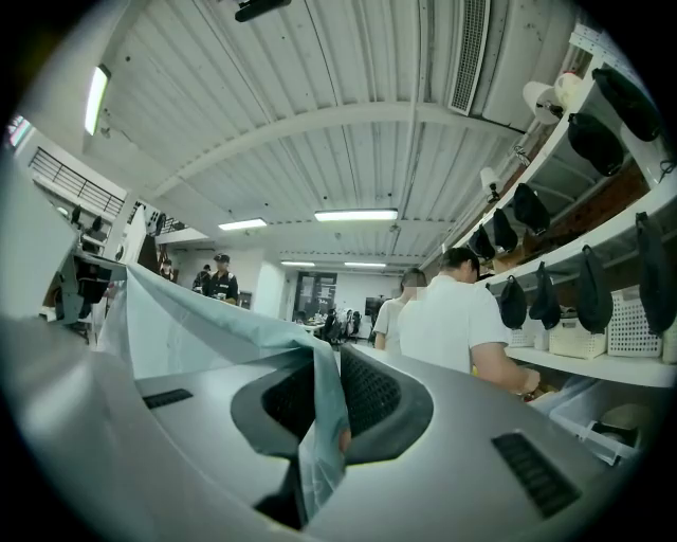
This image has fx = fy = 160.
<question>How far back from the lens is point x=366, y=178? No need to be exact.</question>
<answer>2.0 meters</answer>
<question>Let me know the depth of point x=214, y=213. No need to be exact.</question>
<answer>3.0 meters</answer>
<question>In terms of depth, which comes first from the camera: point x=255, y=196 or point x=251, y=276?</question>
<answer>Point x=255, y=196</answer>
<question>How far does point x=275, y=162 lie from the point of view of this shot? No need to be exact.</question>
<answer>1.8 meters</answer>
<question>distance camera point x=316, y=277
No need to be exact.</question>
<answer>5.2 meters</answer>
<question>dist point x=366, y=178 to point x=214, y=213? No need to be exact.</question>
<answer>3.4 meters</answer>
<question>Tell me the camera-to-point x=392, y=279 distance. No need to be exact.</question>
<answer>5.1 meters</answer>
